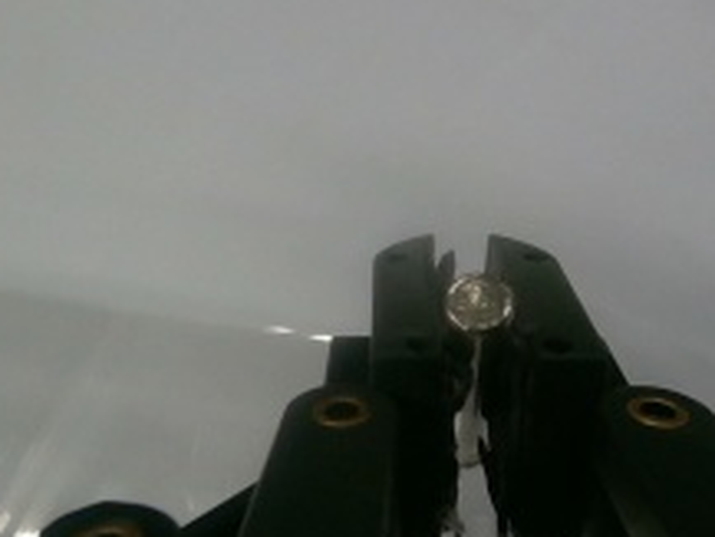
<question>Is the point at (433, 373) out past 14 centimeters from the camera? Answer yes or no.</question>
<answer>no</answer>
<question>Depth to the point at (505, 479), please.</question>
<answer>roughly 8.2 centimeters</answer>
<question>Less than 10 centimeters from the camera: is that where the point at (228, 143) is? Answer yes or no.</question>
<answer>no</answer>
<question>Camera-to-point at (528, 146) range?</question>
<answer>roughly 19.5 centimeters</answer>
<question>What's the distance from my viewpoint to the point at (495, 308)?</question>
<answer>roughly 8.9 centimeters</answer>
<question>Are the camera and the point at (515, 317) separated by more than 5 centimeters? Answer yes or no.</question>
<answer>yes</answer>
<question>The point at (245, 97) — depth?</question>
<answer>roughly 22.4 centimeters</answer>
